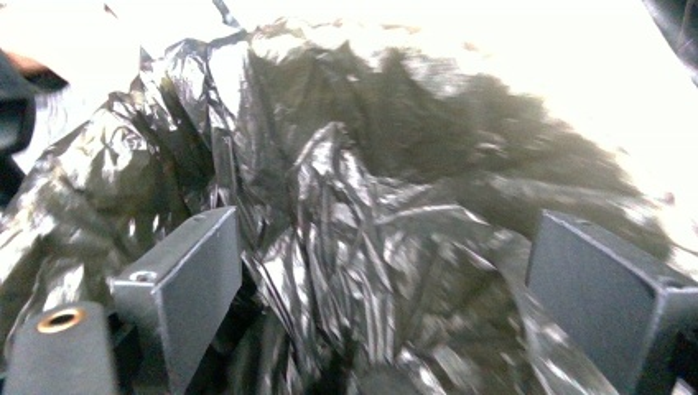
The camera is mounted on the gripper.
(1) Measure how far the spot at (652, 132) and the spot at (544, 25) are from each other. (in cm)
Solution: They're about 16.5 centimetres apart.
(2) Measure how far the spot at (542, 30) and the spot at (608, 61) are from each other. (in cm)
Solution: They're about 8.0 centimetres apart.
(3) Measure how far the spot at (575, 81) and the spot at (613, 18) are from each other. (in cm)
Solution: They're about 11.5 centimetres apart.
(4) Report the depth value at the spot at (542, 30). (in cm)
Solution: About 41.0 centimetres.
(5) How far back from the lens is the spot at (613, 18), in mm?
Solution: Its depth is about 422 millimetres.
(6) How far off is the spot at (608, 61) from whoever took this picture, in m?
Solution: Close to 0.399 metres.
